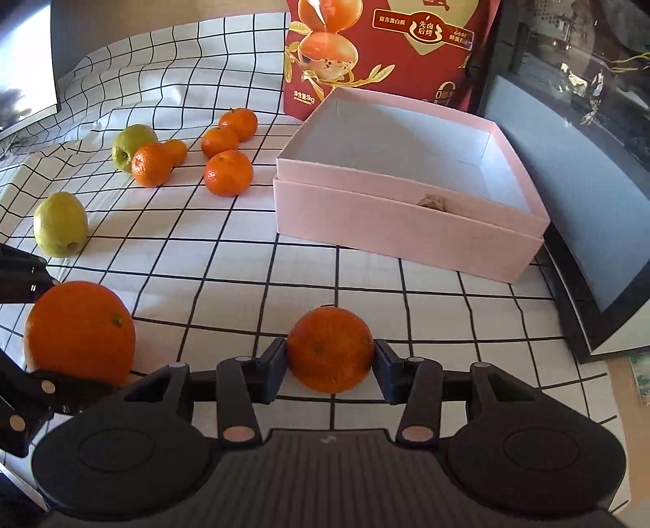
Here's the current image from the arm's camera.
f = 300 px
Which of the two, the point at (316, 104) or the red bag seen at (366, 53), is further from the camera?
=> point at (316, 104)
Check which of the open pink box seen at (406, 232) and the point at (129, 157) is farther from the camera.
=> point at (129, 157)
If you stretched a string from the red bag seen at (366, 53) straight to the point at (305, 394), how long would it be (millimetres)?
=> 348
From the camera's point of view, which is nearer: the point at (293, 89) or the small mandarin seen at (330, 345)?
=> small mandarin seen at (330, 345)
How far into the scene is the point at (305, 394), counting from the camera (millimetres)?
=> 157
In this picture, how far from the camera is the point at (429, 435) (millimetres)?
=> 55
